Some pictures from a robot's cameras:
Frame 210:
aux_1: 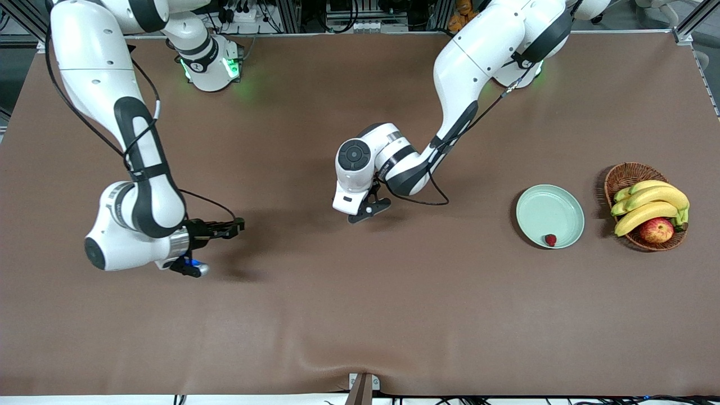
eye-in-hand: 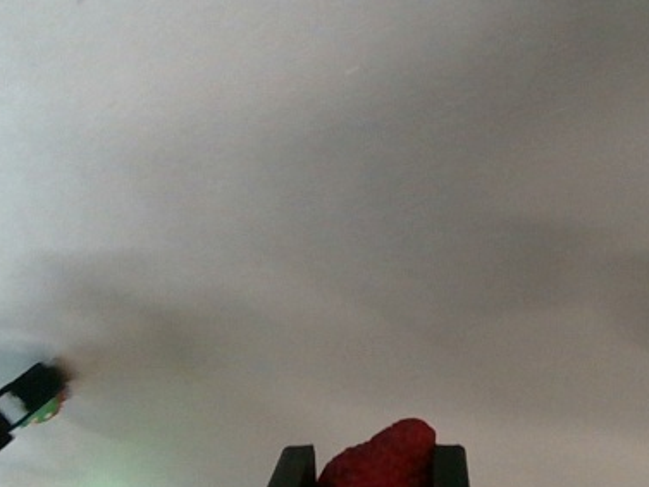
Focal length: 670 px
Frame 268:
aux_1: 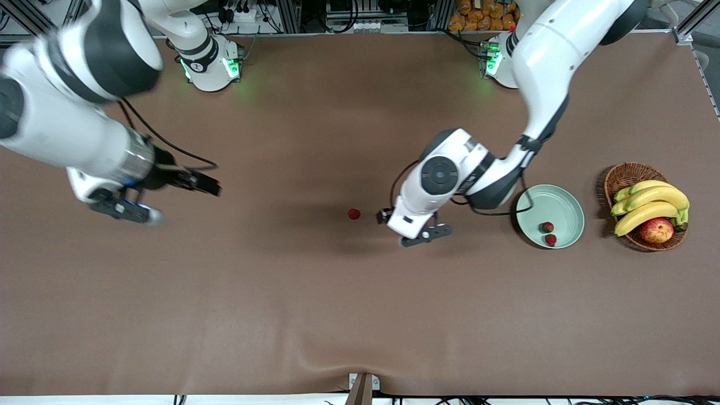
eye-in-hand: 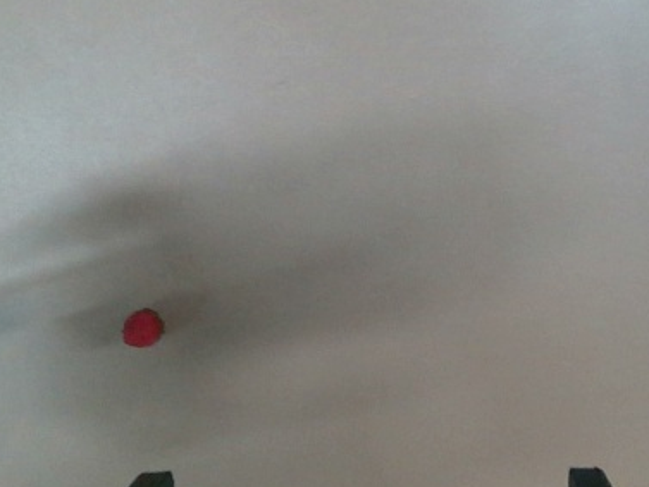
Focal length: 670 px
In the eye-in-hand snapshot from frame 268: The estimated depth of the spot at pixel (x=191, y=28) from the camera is 53.0 centimetres.
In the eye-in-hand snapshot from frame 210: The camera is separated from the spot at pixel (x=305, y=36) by 20.0 centimetres.
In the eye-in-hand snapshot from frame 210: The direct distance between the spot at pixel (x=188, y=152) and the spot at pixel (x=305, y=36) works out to 7.8 centimetres.
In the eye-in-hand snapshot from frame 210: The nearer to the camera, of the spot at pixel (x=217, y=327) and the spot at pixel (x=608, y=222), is the spot at pixel (x=608, y=222).
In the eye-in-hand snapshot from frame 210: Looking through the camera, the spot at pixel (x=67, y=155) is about 29.8 centimetres away.
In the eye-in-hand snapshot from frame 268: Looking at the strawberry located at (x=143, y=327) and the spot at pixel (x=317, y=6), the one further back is the strawberry located at (x=143, y=327).
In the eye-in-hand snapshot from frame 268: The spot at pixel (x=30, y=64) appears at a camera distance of 57.6 centimetres.
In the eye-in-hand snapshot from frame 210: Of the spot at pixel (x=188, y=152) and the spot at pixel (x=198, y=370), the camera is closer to the spot at pixel (x=188, y=152).
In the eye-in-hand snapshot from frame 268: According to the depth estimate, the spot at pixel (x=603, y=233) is 49.0 centimetres from the camera.
